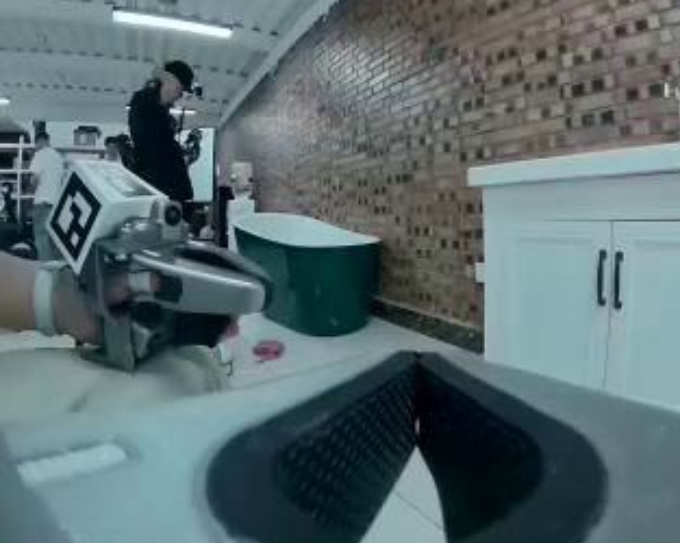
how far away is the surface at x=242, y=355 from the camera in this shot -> 68.5 inches.
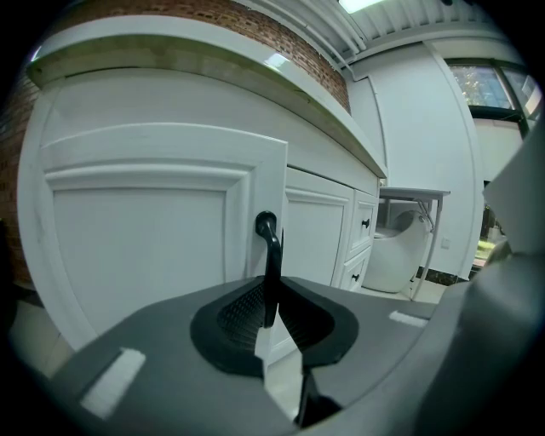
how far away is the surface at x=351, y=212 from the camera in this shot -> 12.9 inches.
